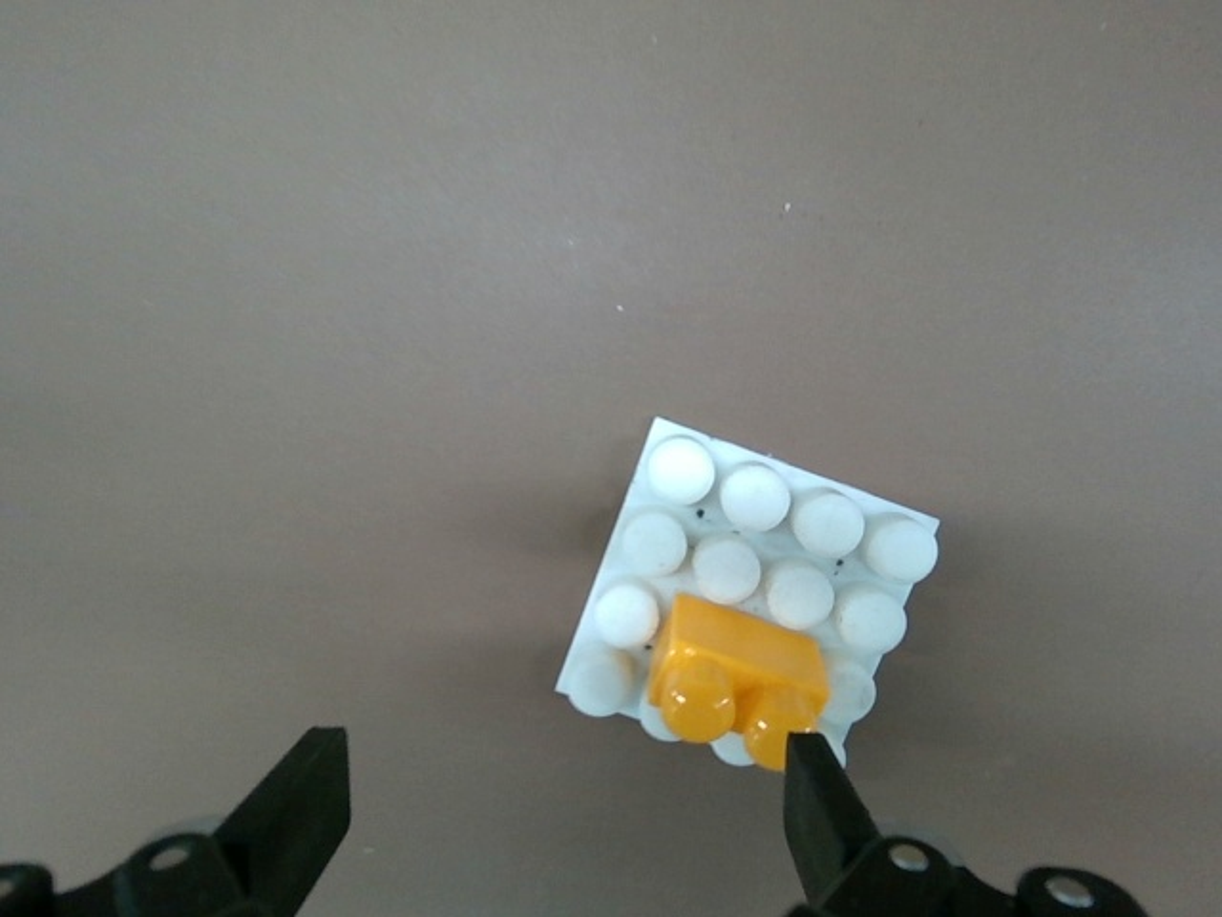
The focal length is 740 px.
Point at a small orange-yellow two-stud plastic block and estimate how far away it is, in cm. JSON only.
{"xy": [728, 669], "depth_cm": 27.2}
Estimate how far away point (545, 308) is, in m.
0.305
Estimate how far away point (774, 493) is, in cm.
29.1
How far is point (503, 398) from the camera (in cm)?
31.1
